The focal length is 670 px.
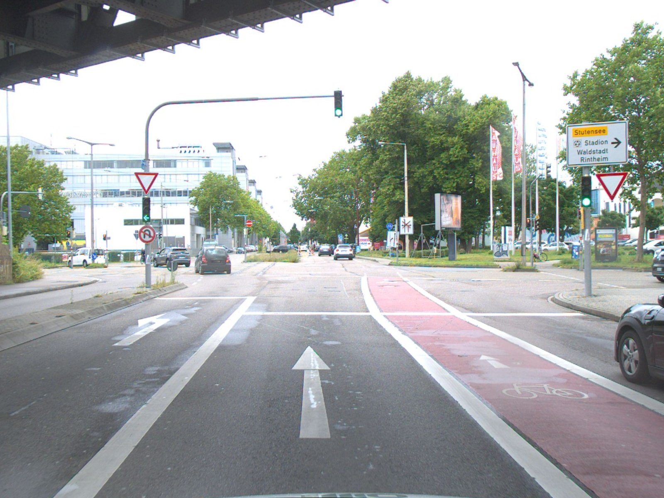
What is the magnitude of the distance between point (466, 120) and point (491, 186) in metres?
8.01

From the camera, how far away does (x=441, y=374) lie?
331 inches

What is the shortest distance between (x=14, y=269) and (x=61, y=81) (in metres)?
18.5

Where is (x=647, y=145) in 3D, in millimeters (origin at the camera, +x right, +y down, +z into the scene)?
(18013, -5638, 38660)

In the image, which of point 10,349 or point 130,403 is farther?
point 10,349

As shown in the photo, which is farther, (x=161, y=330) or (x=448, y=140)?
(x=448, y=140)

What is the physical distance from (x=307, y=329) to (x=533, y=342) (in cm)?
413

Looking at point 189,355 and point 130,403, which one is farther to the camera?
point 189,355

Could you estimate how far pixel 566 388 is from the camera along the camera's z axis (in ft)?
25.0

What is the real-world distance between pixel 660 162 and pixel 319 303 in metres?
32.3

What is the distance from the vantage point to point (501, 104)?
7888 centimetres

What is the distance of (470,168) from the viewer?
78.7 metres

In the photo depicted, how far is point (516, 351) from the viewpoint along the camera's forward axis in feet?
33.3

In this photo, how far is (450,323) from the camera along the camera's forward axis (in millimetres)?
13585

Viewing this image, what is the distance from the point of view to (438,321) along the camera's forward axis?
1403cm

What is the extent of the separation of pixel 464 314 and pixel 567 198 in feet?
209

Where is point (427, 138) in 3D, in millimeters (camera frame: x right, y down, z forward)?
(11419, -12536, 80133)

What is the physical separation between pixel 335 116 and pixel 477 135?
59.5 meters

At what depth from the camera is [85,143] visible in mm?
55190

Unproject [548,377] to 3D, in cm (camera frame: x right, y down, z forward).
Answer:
(265, 149, 826)

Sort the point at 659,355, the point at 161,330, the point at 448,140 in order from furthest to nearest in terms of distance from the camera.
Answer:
the point at 448,140 > the point at 161,330 > the point at 659,355

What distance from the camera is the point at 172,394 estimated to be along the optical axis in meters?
7.22

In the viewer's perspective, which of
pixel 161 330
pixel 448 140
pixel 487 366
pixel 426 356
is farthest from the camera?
pixel 448 140
